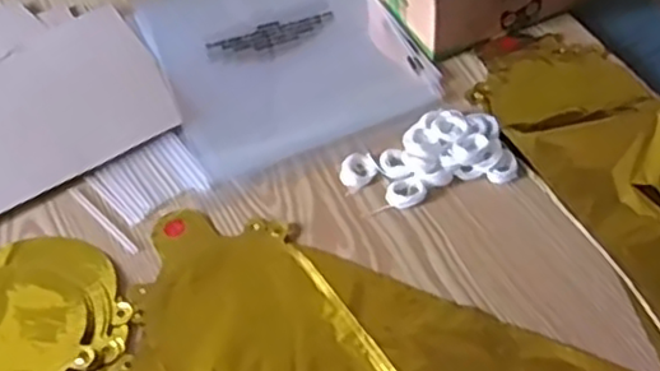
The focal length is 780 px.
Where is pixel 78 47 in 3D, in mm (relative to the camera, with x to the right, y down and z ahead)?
(-217, -118, 697)

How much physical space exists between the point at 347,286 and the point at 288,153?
0.460ft

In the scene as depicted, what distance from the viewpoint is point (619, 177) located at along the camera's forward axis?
22.88 inches

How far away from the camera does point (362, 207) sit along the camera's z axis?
58.6cm

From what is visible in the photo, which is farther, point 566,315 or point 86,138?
point 86,138

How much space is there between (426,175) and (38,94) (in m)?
0.33

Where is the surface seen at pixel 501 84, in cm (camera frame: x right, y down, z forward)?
(14.2, -8.3, 64.1)

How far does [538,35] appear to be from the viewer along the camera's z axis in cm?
68.2

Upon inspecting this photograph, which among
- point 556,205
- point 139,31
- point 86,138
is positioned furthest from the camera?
point 139,31

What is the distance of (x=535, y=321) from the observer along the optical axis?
521mm

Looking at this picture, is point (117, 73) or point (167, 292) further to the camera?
point (117, 73)

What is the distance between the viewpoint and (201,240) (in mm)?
573

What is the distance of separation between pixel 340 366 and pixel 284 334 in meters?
0.04

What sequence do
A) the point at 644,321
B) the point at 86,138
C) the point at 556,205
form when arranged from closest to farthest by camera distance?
1. the point at 644,321
2. the point at 556,205
3. the point at 86,138

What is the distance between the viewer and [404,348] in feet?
1.68

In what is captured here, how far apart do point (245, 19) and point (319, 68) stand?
0.08 metres

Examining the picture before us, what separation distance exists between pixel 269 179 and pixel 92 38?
0.730 ft

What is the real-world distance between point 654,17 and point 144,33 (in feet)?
1.51

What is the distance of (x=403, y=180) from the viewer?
0.59 meters

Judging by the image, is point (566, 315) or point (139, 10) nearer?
point (566, 315)

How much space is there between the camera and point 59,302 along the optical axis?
1.798ft

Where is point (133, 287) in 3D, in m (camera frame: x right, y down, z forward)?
(-0.137, 0.071, 0.551)

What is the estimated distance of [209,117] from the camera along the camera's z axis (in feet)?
2.12
